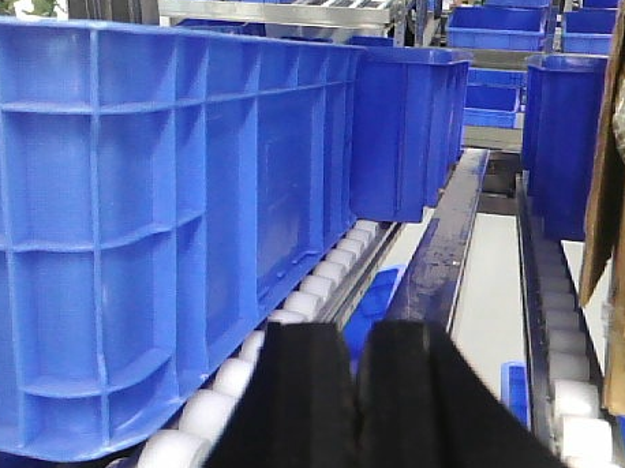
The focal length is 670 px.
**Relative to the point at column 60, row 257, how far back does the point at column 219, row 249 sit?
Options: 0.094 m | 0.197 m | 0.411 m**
0.094 m

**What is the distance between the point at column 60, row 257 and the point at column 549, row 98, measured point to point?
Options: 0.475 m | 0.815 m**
0.475 m

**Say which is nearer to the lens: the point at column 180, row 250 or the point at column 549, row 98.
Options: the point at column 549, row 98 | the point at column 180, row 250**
the point at column 180, row 250

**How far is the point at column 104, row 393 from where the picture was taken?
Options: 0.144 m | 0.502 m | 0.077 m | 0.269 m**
0.269 m

